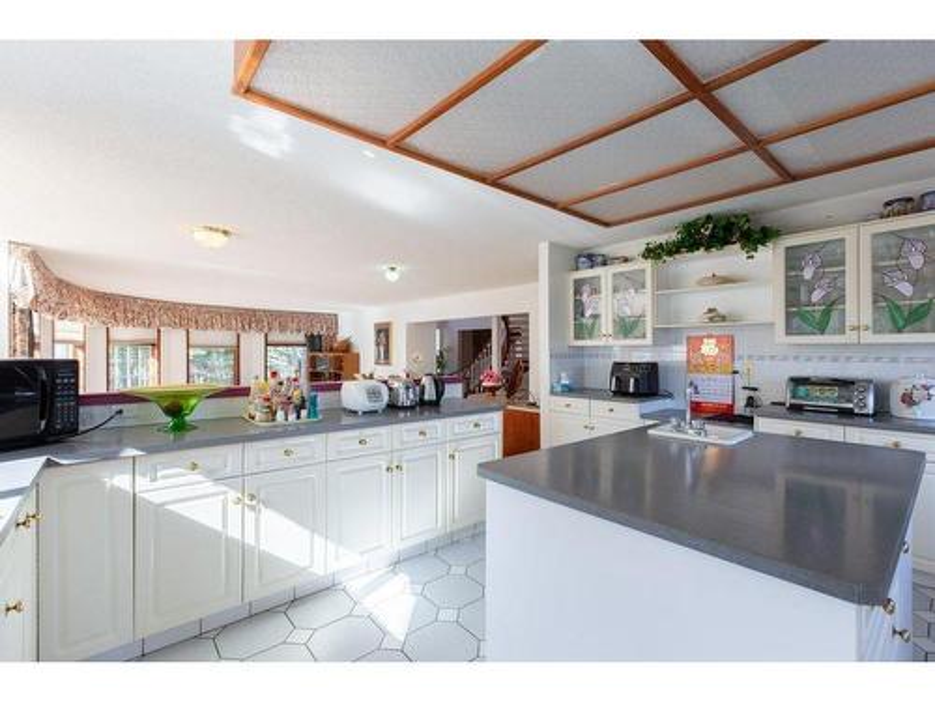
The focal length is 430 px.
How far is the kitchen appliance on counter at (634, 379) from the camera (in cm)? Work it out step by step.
Endpoints: (609, 379), (659, 379)
True size: about 39.4 cm
Apparent size = 659 - 609 = 50 px
Depth = focal length * true size / apparent size = 430 * 39.4 / 50 = 338.8 cm
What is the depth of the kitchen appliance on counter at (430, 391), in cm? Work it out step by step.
Endpoints: (431, 373), (431, 405)
True size: about 21.3 cm
Apparent size = 405 - 373 = 32 px
Depth = focal length * true size / apparent size = 430 * 21.3 / 32 = 286.2 cm
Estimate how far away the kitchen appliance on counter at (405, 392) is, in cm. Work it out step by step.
Endpoints: (388, 392), (419, 392)
True size: about 19.4 cm
Apparent size = 419 - 388 = 31 px
Depth = focal length * true size / apparent size = 430 * 19.4 / 31 = 269.1 cm
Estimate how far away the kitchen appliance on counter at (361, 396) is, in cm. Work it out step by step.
Endpoints: (339, 396), (389, 396)
True size: about 28.2 cm
Apparent size = 389 - 339 = 50 px
Depth = focal length * true size / apparent size = 430 * 28.2 / 50 = 242.5 cm
